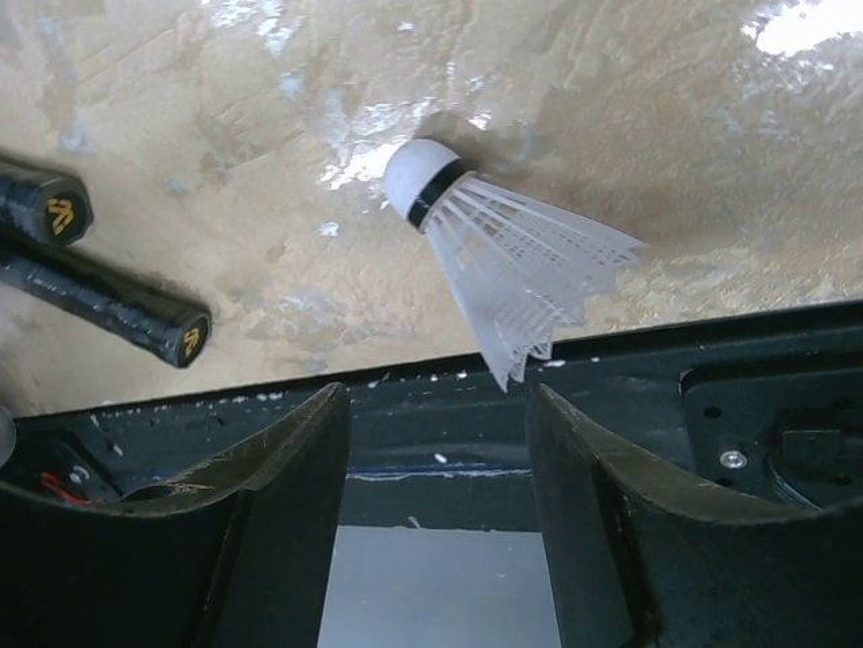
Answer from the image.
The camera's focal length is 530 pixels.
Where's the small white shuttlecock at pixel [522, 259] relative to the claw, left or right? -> Confirmed: right.
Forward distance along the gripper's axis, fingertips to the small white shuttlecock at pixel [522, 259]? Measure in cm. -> 3.0 centimeters from the fingertips.
